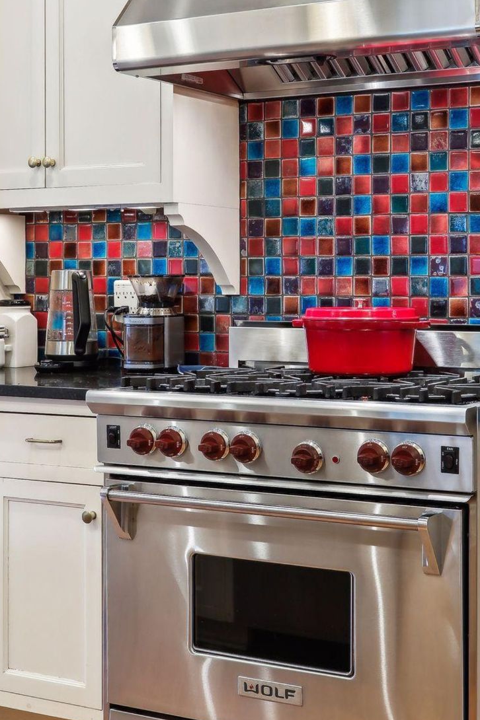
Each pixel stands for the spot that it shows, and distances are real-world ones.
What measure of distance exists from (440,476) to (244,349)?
98 cm

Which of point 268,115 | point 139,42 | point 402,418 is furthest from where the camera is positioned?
point 268,115

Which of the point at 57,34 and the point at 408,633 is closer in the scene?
the point at 408,633

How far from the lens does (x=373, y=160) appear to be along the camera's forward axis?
2913mm

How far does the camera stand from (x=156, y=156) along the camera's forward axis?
2874 millimetres

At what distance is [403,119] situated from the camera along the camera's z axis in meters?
2.87

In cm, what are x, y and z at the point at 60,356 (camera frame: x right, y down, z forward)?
(-52, -1, 323)

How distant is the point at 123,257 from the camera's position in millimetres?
3343

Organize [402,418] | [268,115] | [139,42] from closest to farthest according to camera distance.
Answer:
1. [402,418]
2. [139,42]
3. [268,115]

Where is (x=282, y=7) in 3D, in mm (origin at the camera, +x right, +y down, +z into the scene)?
(93, -772, 2389)

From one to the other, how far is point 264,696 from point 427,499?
0.59 m

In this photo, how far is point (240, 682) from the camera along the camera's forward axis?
244cm

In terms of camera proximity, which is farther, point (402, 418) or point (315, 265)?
point (315, 265)

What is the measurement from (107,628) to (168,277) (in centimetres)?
107

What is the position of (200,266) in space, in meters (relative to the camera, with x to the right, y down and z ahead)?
(-0.11, -0.27, 3.20)

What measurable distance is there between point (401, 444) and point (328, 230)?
963 mm

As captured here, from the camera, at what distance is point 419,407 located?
84.3 inches

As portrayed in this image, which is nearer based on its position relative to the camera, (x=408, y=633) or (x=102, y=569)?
(x=408, y=633)

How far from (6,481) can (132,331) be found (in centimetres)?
53

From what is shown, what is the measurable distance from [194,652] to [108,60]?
1.54 metres

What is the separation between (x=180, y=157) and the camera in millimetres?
2855

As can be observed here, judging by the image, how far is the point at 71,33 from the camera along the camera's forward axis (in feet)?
9.86

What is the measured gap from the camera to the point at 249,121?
121 inches
